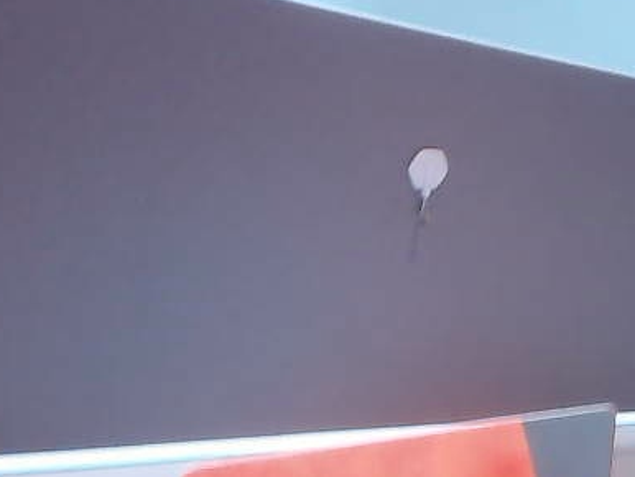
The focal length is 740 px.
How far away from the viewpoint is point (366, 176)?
0.533 meters

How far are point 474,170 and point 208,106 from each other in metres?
0.202

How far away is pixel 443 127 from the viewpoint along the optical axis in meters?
0.536

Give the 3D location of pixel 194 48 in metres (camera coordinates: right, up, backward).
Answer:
(-0.071, 0.112, -0.465)

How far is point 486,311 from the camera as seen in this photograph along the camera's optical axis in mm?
617

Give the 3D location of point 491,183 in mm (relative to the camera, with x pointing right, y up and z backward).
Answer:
(133, 43, -568)

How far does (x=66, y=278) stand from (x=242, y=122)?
148 millimetres

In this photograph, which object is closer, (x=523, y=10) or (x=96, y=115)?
(x=96, y=115)

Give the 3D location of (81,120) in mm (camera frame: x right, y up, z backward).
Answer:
(-135, 67, -463)

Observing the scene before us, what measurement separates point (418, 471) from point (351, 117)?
11.65 inches

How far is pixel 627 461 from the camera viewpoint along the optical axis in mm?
684

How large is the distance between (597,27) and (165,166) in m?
1.151

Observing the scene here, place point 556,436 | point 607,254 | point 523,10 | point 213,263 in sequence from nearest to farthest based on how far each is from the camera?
point 556,436 → point 213,263 → point 607,254 → point 523,10

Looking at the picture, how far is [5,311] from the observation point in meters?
0.492

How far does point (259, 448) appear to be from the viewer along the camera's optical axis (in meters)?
0.609

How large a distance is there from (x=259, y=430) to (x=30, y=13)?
1.082ft

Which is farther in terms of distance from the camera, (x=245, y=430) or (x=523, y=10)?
(x=523, y=10)

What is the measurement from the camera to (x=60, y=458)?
571mm

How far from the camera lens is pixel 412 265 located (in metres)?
0.574

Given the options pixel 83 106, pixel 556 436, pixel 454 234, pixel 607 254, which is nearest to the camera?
pixel 556 436

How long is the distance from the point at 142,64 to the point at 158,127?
37 mm

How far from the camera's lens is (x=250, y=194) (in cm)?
51.1
